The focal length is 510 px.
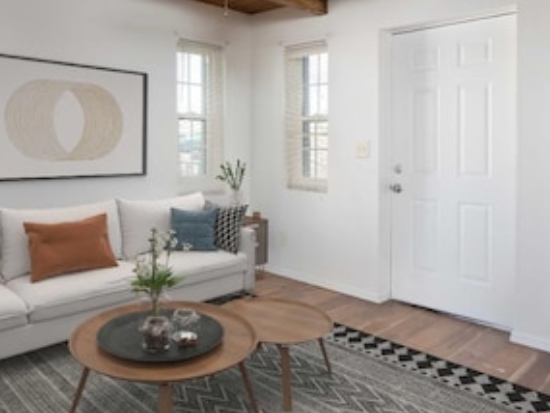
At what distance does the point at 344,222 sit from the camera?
4.52 meters

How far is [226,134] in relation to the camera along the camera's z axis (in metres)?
5.06

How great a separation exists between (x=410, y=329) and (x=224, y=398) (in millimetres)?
1578

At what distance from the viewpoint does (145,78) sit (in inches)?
171

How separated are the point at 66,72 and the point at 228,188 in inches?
74.6

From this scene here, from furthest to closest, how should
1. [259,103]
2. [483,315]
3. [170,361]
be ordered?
1. [259,103]
2. [483,315]
3. [170,361]

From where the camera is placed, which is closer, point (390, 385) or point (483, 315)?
point (390, 385)

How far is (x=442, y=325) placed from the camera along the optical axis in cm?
383

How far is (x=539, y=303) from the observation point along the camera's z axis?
3406 mm

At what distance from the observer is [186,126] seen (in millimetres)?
4779

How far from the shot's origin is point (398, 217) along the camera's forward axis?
4316 mm

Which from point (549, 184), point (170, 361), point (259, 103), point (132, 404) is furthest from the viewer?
point (259, 103)

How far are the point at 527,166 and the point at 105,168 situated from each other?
3.15 m

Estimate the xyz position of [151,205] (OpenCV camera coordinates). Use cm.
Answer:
(-98, -3, 413)

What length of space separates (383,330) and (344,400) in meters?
1.06

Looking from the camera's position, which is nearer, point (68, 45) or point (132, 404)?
point (132, 404)

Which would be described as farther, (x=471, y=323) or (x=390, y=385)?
(x=471, y=323)

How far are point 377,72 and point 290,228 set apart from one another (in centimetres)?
171

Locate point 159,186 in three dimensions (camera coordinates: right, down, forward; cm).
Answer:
(-102, -20, 458)

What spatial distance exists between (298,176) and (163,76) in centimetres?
156

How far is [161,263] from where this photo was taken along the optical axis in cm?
365

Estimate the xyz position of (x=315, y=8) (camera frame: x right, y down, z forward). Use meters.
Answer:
(0.36, -1.74, 4.32)

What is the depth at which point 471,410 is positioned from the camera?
104 inches
